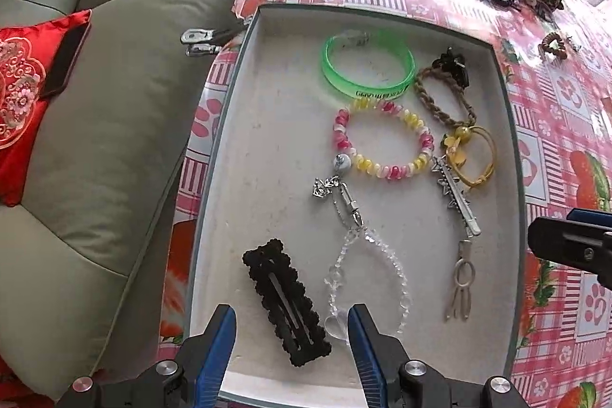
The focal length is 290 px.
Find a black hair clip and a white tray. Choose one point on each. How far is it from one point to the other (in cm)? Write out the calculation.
Black hair clip: pixel (286, 294), depth ≈ 18.4 cm
White tray: pixel (270, 139), depth ≈ 20.4 cm
Difference across the image ≈ 10.7 cm
Depth difference = 20.4 − 18.4 = 2.0 cm
Distance = √(difference across the image² + depth difference²) = √(10.7² + 2.0²) = 10.9 cm
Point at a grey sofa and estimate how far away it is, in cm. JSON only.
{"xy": [89, 101], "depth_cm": 33.6}
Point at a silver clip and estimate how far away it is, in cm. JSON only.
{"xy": [456, 197], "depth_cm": 18.3}
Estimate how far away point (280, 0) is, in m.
0.236
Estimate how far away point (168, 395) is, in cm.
6.8
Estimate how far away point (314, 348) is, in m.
0.174
